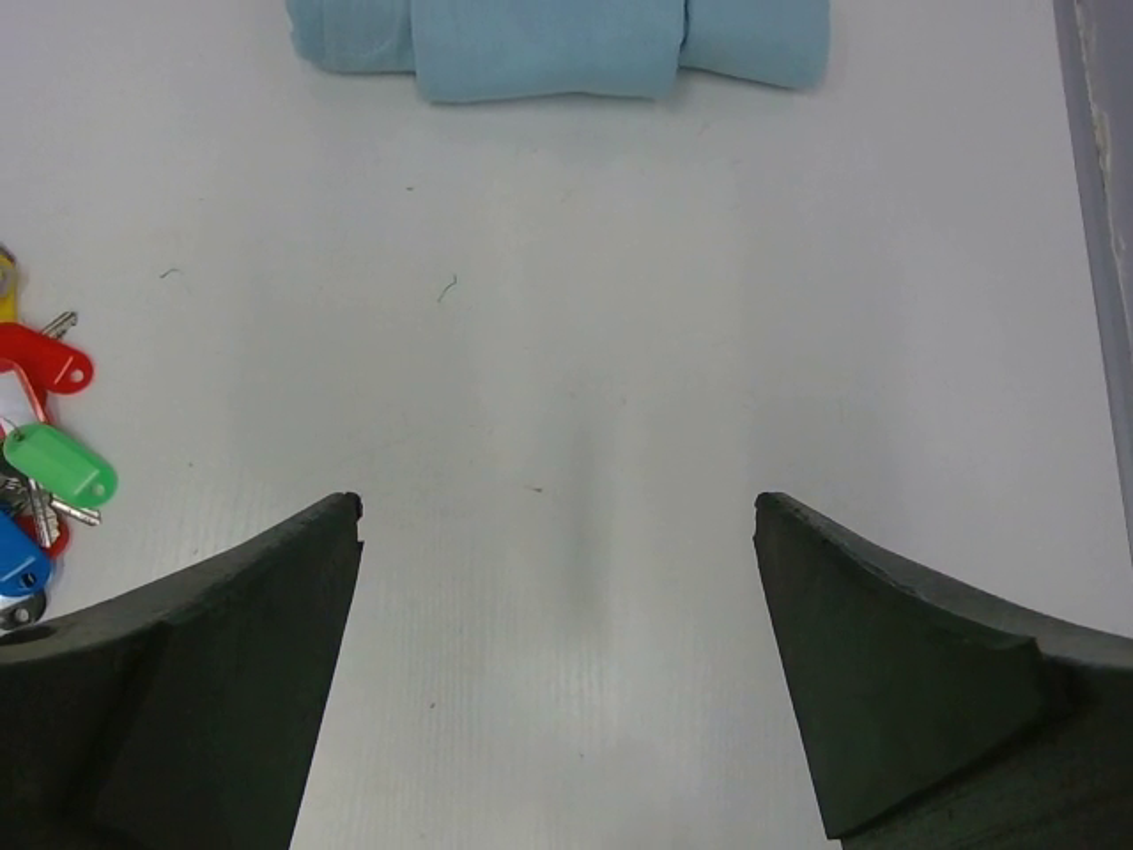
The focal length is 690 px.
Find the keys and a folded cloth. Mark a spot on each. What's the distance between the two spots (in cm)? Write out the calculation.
Keys: at (43, 464), depth ≈ 29.9 cm
Folded cloth: at (558, 39), depth ≈ 33.6 cm
Gap in the image plane ≈ 30.5 cm
Depth gap = 33.6 - 29.9 = 3.7 cm
Straight-line distance = √(gap in the image plane² + depth gap²) = √(30.5² + 3.7²) = 30.7 cm
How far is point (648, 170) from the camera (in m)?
0.373
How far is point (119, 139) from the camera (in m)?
0.344
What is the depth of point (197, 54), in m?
0.358
